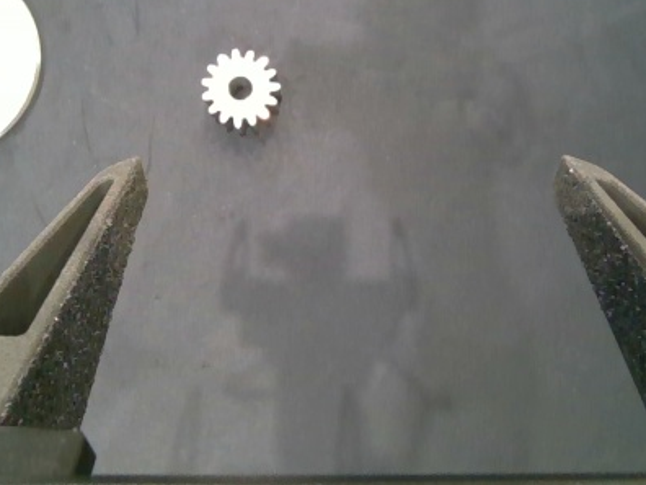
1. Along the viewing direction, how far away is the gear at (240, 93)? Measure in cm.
35.2 cm
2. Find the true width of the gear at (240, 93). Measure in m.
0.043 m
